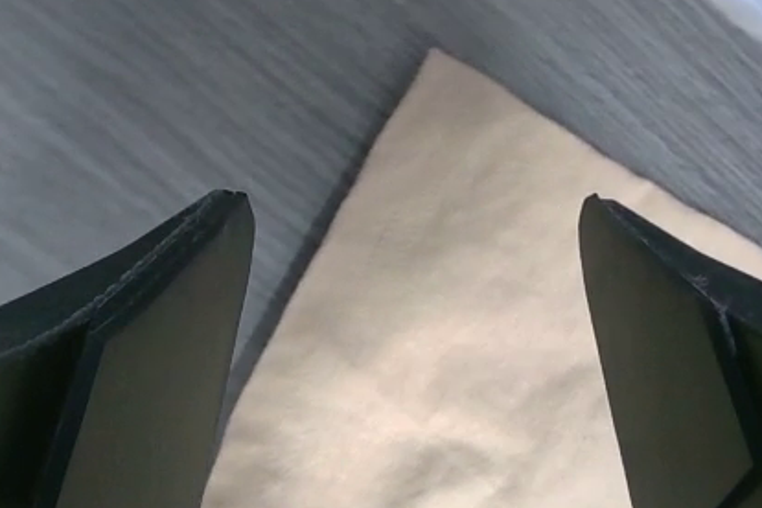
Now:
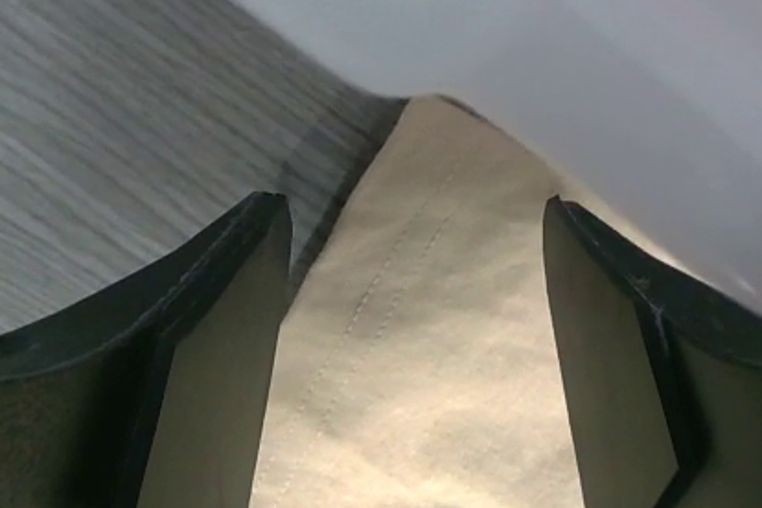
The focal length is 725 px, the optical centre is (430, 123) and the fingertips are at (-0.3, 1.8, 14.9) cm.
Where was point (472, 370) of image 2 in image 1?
[473, 303]
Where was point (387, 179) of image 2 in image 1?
[406, 125]
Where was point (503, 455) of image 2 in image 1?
[501, 386]
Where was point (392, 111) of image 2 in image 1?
[410, 70]
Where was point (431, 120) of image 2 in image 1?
[446, 71]
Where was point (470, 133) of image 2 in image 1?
[477, 84]
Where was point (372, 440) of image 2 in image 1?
[387, 375]
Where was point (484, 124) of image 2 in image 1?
[491, 77]
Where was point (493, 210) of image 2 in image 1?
[497, 150]
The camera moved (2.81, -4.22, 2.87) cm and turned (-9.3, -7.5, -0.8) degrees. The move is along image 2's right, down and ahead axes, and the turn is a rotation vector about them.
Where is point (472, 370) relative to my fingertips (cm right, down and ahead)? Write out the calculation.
In image 1: (473, 303)
Lens distortion: small
Without the rotation = (473, 303) rotated by (9.3, 7.5, 0.8) degrees = (566, 185)
Disparity in y = 185 - 370 = -185 px
Pixels from centre = 185 - 123 = 62 px
Depth = (focal length * move down - pixels from centre * move ahead) / disparity = (725 * (-4.22) - 62 * 2.87) / (-185) = (-3059.5 - 177.94) / (-185) = -3237.44 / (-185) = 17.5 cm
Right of the camera = (x - centre x) * depth / focal length = (472 - 430) * 17.5 / 725 = 1.0 cm
Down from the camera = (y - centre y) * depth / focal length = (370 - 123) * 17.5 / 725 = 6.0 cm
From the fingertips = (right, down, depth) - fingertips = (1.0, 6.0, 17.5) - (-0.3, 1.8, 14.9) = (1.3, 4.2, 2.6) cm
Would closing now pinch that exact spot? no
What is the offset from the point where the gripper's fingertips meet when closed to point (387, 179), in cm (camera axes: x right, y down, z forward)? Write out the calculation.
In image 1: (406, 125)
Lens distortion: small
Without the rotation = (406, 125) rotated by (9.3, 7.5, 0.8) degrees = (502, 6)
Disparity in y = 6 - 179 = -173 px
Pixels from centre = 6 - 123 = -117 px
Depth = (focal length * move down - pixels from centre * move ahead) / disparity = (725 * (-4.22) - (-117) * 2.87) / (-173) = (-3059.5 - (-335.79)) / (-173) = -2723.71 / (-173) = 15.7 cm
Right of the camera = (x - centre x) * depth / focal length = (387 - 430) * 15.7 / 725 = -0.9 cm
Down from the camera = (y - centre y) * depth / focal length = (179 - 123) * 15.7 / 725 = 1.2 cm
From the fingertips = (right, down, depth) - fingertips = (-0.9, 1.2, 15.7) - (-0.3, 1.8, 14.9) = (-0.6, -0.6, 0.8) cm
Would closing now pinch that exact spot? maybe
